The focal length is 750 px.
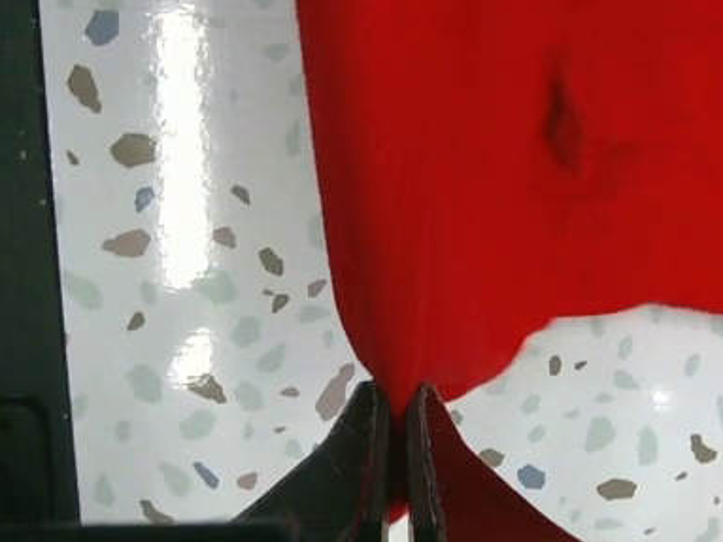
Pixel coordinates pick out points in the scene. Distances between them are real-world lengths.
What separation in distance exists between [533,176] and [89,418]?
231mm

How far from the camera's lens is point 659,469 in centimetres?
36.3

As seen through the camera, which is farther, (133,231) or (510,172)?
(133,231)

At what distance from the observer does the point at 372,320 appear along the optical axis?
0.452ft

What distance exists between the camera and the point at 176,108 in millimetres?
319

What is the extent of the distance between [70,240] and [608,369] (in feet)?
0.83

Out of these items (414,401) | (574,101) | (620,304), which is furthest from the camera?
(620,304)

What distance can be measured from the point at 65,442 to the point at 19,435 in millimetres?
20

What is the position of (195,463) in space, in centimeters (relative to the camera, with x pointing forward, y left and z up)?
(35.8, 8.0, -9.3)

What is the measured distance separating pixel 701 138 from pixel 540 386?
0.13m

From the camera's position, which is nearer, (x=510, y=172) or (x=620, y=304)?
(x=510, y=172)

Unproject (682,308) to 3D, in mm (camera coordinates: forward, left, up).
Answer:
(339, -151, -18)

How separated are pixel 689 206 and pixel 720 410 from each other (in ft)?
0.36

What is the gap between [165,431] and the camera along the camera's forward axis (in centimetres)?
35.4

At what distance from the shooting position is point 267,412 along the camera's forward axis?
35.2 cm

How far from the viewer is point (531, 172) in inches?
12.22

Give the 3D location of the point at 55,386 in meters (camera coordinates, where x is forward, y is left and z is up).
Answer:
(0.345, 0.140, -0.053)

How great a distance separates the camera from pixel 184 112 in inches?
12.59

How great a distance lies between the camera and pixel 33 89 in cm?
31.5

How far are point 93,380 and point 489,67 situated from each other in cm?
22.4

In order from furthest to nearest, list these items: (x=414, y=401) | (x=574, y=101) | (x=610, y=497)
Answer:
1. (x=610, y=497)
2. (x=574, y=101)
3. (x=414, y=401)

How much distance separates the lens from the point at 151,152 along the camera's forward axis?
324mm
